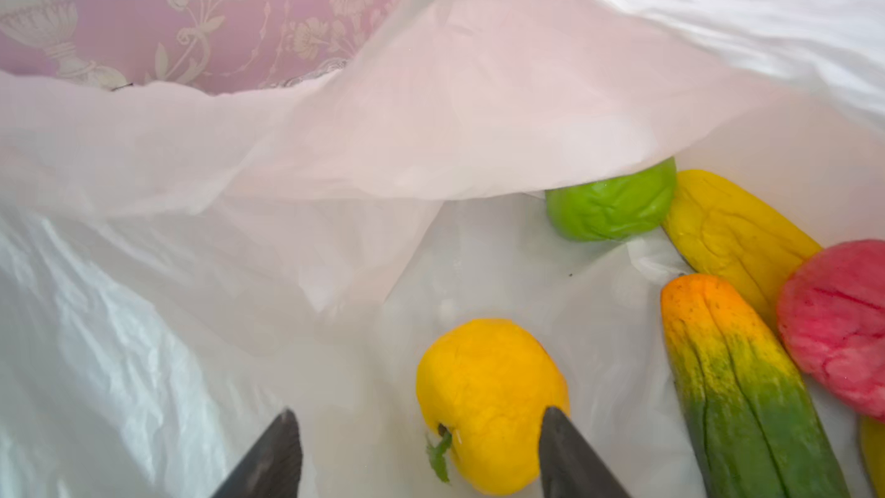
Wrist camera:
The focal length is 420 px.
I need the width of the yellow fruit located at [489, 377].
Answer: About 63 millimetres, judging by the image.
